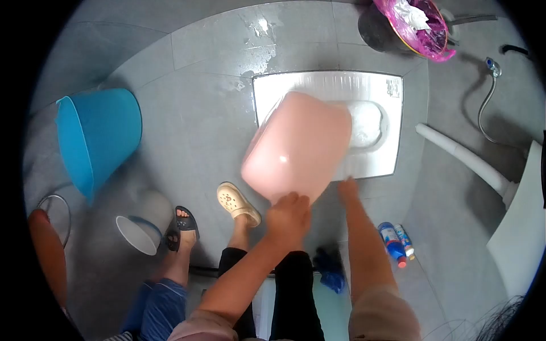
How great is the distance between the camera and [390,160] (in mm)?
673

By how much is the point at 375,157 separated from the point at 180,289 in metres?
1.002

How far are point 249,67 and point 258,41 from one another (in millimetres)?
99

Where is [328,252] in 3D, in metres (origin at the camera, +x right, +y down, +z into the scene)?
(0.206, 0.445, 0.854)

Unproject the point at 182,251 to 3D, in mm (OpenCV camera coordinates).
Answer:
(-526, 396, 659)

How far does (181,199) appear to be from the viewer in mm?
722

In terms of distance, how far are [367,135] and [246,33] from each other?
629 mm

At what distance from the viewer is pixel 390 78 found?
1.695 feet

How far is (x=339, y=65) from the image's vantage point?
50.2 centimetres

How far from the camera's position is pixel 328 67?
1.660 ft

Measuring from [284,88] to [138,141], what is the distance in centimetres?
68.1

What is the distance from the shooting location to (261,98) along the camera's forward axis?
0.556 meters

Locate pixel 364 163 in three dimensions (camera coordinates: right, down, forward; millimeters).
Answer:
(306, -24, 678)

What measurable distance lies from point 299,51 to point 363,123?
0.400 meters

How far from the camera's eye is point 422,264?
1.905 feet

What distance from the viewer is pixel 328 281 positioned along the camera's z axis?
76.6cm

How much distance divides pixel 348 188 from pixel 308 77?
0.378 m

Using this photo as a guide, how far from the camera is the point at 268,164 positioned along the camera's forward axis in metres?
0.316
